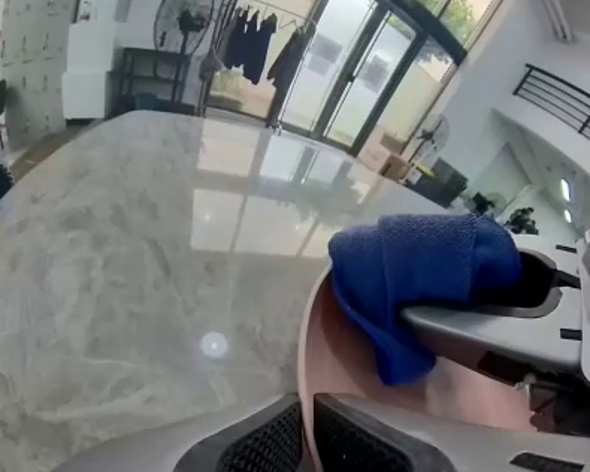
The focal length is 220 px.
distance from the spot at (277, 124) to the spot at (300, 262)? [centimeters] approximately 353.2 cm
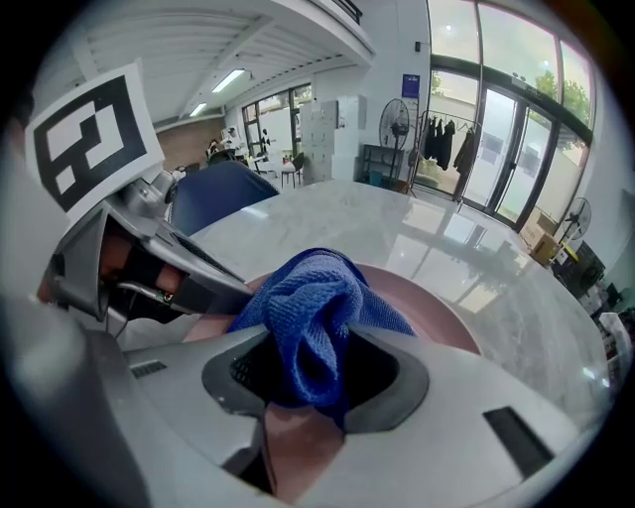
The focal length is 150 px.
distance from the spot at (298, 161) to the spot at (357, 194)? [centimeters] approximately 316.6 cm
